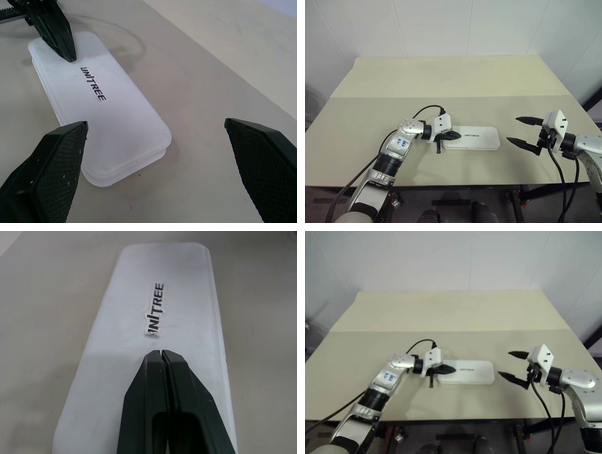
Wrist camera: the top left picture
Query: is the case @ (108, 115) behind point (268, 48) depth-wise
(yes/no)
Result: No.
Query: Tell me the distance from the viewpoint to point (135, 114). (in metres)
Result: About 0.186 m.
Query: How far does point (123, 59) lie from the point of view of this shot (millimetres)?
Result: About 264 mm.
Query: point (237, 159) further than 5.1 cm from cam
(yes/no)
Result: Yes.
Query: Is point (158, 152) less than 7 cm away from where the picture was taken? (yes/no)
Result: No.
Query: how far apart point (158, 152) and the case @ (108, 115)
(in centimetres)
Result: About 5.5 cm.
